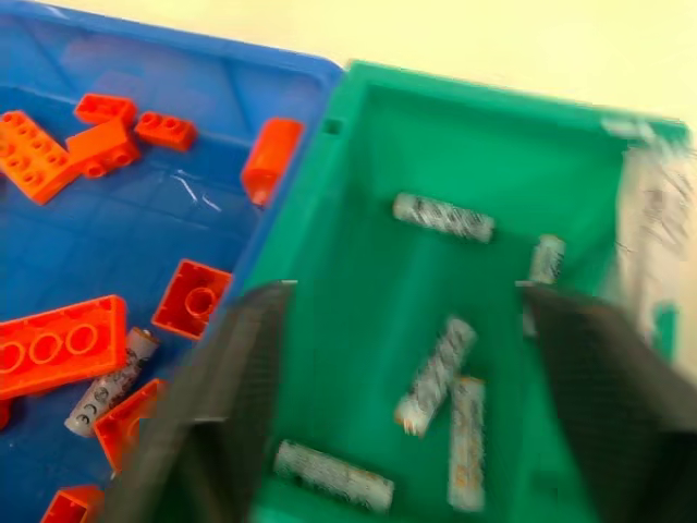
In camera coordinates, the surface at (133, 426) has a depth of 177 mm.
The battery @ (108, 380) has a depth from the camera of 186 mm.
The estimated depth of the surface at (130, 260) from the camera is 225 mm.
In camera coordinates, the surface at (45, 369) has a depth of 182 mm.
